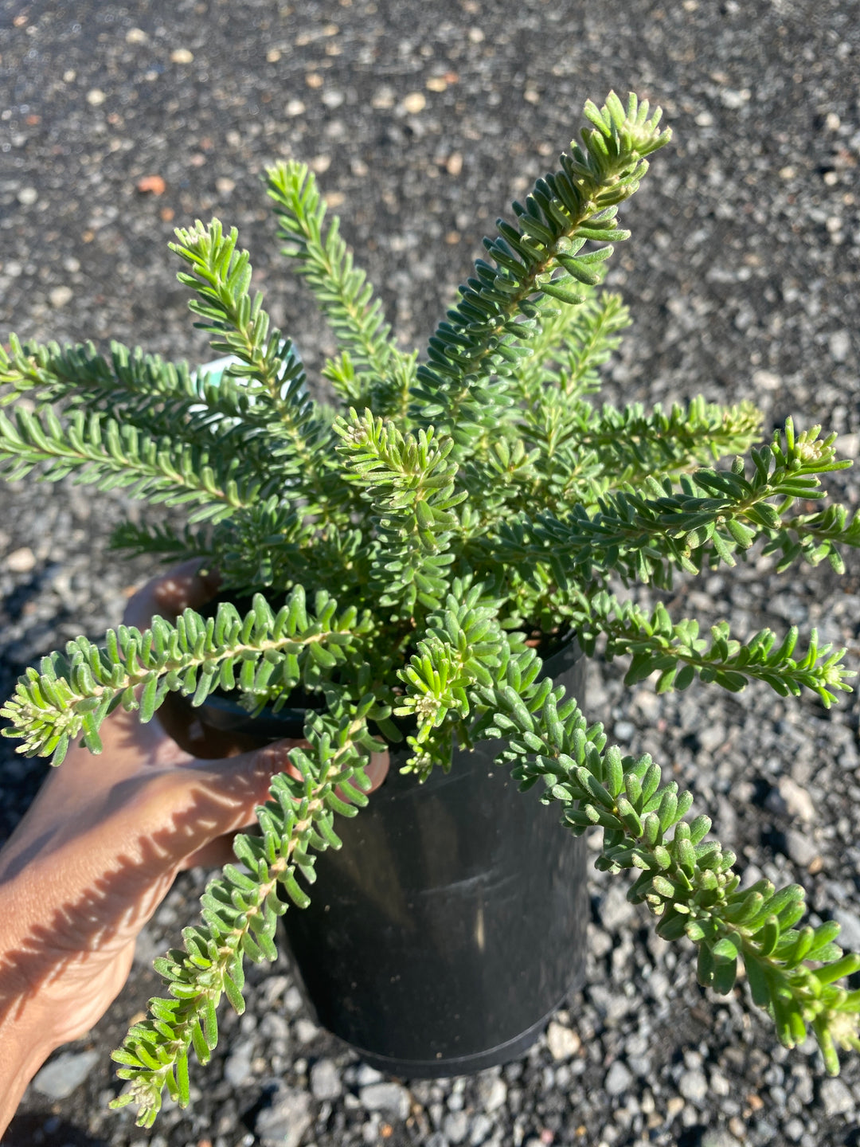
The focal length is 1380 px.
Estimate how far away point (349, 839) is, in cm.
47.0
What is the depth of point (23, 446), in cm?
44.1
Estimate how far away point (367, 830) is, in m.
0.466
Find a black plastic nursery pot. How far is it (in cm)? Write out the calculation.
Pixel: (442, 909)
Endpoints: (431, 1074), (552, 657)
Size in the image = √((552 − 431)² + (1074 − 657)²) = 434 px
Actual size ≈ 16.0 cm
Distance = focal length × actual size / size in the image = 1380 × 16.0 / 434 = 50.9 cm
